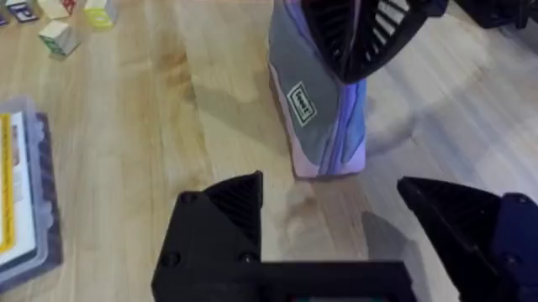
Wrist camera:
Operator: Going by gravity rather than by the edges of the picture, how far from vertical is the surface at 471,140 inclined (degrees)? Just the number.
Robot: 90
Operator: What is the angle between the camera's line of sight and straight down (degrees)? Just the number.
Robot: 30
